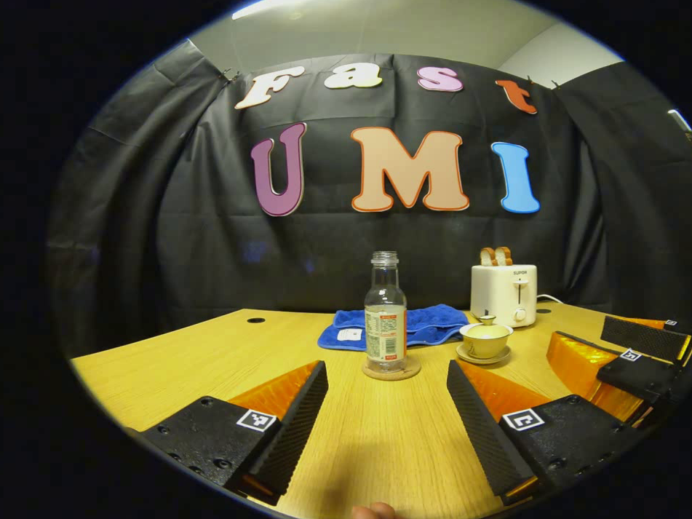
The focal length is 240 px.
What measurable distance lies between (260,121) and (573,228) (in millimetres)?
1168

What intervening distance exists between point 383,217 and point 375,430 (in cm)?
56.2

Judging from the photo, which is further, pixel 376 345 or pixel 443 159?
pixel 443 159

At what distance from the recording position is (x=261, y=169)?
0.676m

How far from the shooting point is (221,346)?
456 mm

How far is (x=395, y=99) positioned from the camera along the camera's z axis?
610 mm

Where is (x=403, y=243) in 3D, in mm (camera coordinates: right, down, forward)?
(155, -50, 615)

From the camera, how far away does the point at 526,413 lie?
0.173ft

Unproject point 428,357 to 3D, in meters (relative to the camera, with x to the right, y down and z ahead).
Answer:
(0.134, 0.192, 0.346)

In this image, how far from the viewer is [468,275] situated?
1.902ft

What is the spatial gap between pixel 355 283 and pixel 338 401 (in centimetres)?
39.9

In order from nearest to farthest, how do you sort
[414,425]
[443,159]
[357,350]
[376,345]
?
[414,425] → [376,345] → [357,350] → [443,159]

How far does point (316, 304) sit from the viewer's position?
0.651 m

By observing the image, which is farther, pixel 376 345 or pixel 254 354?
pixel 254 354

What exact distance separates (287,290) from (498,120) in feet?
3.057

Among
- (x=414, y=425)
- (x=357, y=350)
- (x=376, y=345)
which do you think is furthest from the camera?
(x=357, y=350)

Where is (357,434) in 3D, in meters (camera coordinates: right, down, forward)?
(0.001, 0.216, 0.187)

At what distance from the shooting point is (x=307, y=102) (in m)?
0.654

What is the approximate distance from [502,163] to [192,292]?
1.142 m

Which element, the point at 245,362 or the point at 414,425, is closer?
the point at 414,425

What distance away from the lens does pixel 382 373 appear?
311mm

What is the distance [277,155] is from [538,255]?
0.883 meters

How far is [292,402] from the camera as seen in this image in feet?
0.307
